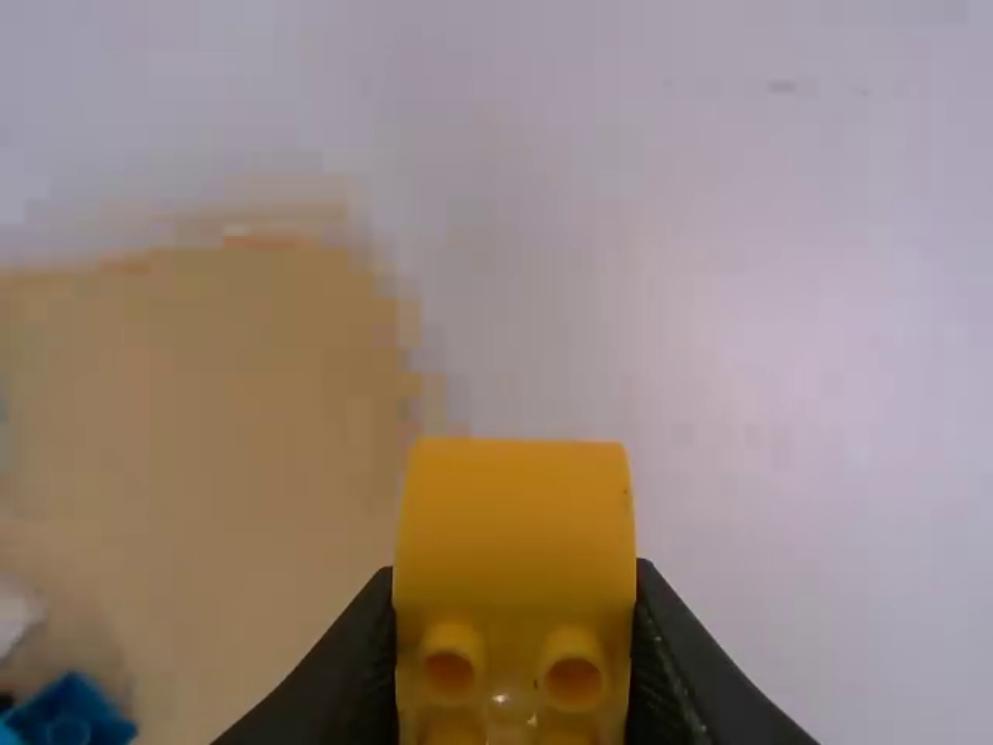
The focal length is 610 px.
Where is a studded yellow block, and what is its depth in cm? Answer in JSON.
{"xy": [515, 567], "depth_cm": 8.2}
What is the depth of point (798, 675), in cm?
17.6
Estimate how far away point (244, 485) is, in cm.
18.9
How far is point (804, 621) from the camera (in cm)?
17.4
